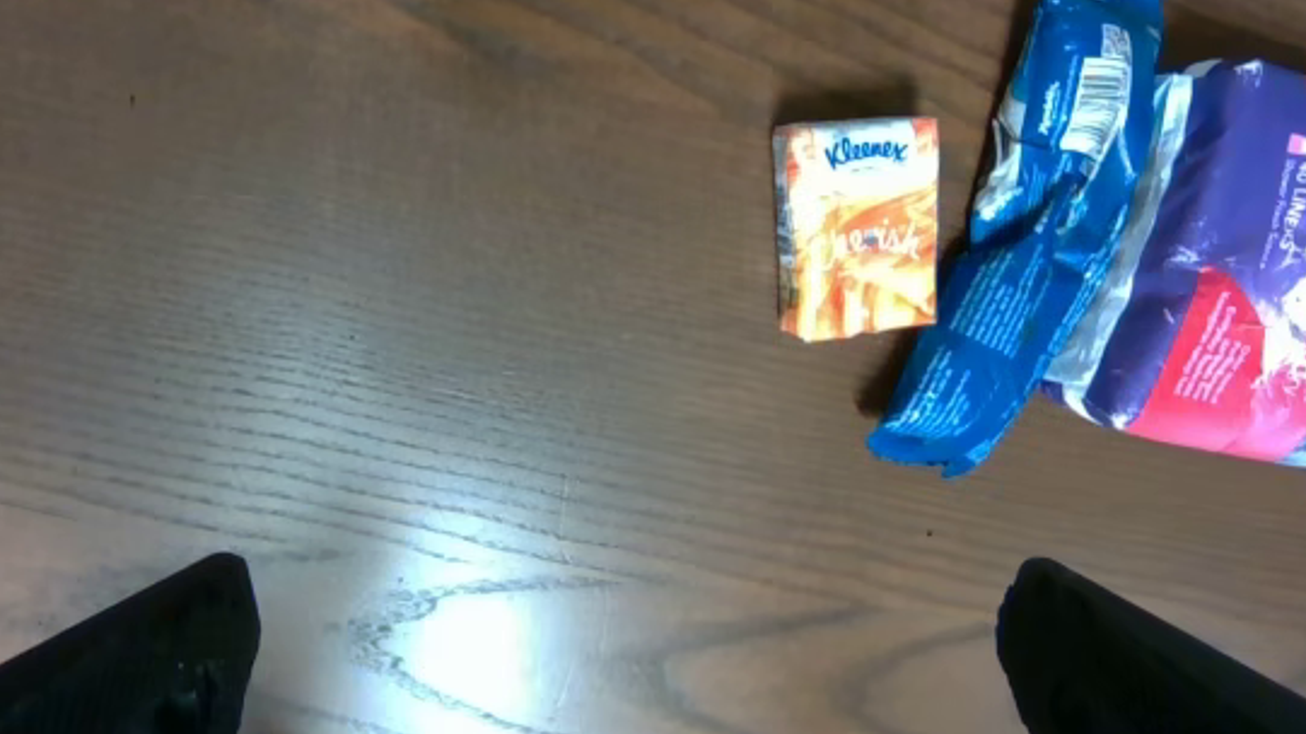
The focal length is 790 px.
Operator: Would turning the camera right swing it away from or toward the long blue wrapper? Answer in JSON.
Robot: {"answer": "toward"}
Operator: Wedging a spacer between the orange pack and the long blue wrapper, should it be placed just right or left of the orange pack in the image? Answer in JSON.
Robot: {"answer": "right"}
